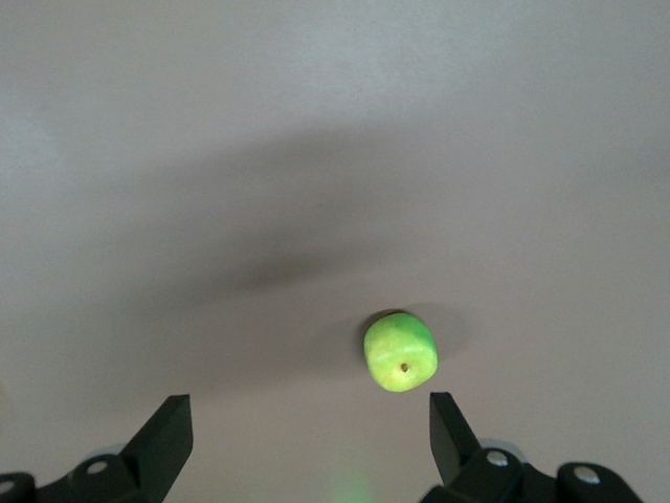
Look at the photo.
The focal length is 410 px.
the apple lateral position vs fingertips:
right: 0.078 m
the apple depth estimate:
0.418 m
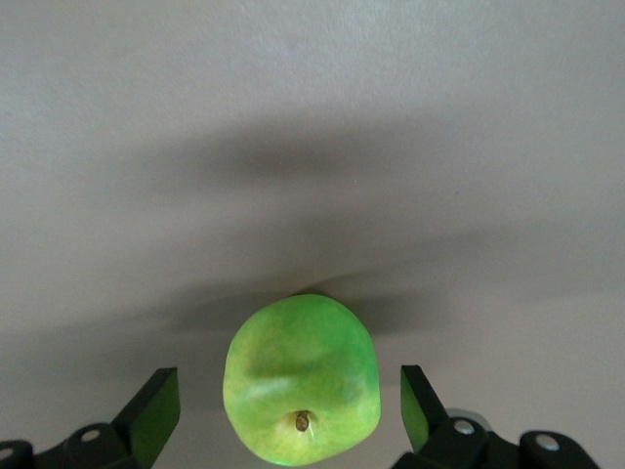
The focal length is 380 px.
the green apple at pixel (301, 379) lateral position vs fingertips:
right: 0.005 m
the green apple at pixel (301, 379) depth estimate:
0.163 m
